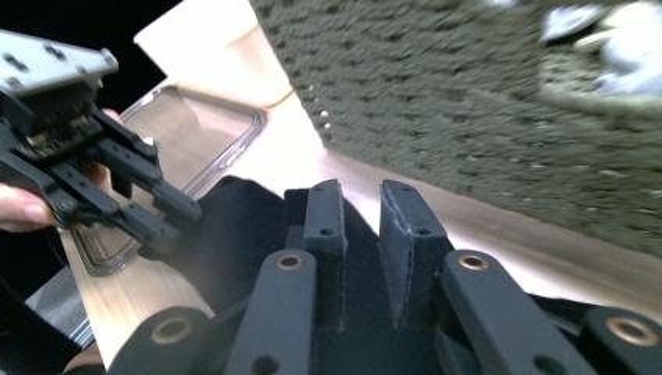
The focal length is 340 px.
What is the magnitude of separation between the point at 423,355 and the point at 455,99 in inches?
4.02

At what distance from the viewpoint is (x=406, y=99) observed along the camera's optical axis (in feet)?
0.528

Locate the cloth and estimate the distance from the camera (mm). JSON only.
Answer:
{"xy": [234, 235], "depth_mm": 226}

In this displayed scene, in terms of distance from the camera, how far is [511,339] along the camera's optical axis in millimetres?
50

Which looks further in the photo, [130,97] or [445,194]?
[130,97]

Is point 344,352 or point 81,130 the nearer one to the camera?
point 344,352

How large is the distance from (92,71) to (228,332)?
21.2cm

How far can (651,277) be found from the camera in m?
0.128

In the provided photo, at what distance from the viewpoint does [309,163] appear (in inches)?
10.15

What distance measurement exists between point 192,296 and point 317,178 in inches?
4.43

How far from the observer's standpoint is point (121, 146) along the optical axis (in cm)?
24.1

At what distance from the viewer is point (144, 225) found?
0.214 metres

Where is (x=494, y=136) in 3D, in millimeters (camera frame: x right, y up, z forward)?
(69, 21, 142)

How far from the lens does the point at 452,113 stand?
5.82 inches

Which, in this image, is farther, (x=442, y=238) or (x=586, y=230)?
(x=586, y=230)

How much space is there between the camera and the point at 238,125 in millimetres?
341

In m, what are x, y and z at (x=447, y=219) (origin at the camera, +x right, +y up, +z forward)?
(0.062, -0.018, 0.179)

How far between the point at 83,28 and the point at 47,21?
83 millimetres
